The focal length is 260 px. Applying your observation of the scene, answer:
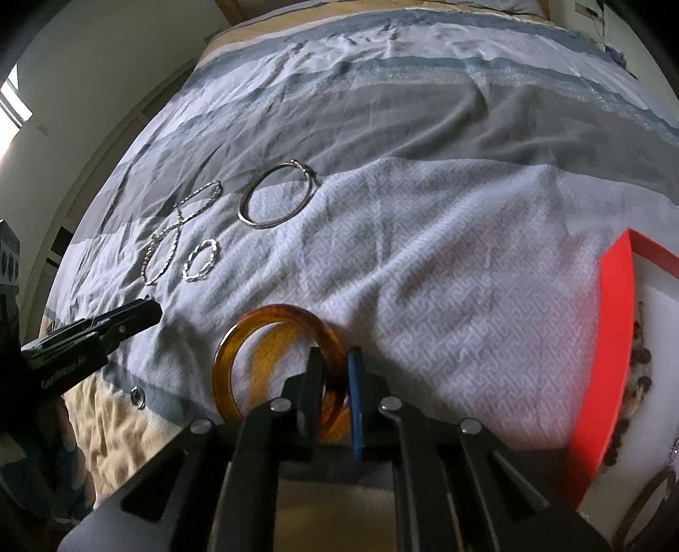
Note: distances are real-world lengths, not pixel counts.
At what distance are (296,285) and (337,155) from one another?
11.4 centimetres

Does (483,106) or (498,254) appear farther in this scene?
(483,106)

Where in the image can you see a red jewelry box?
(611,352)

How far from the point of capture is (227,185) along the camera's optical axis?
0.744ft

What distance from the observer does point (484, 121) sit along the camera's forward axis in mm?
163

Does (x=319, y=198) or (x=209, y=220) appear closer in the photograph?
(x=319, y=198)

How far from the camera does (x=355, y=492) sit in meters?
0.097

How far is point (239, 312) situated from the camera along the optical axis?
15.9 cm

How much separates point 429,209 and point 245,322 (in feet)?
0.413

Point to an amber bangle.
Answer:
(271, 327)

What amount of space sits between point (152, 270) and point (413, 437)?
266 millimetres

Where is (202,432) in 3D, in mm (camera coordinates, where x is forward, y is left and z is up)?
(61, 39, -43)

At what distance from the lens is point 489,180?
5.58 inches

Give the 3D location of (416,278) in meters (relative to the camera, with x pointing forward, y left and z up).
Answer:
(0.133, -0.042, 0.004)

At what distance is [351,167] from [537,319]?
0.160 m

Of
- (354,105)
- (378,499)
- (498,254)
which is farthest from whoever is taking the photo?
(354,105)

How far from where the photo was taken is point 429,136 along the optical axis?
0.170 m

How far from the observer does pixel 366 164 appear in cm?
17.3

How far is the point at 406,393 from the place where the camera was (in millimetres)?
113
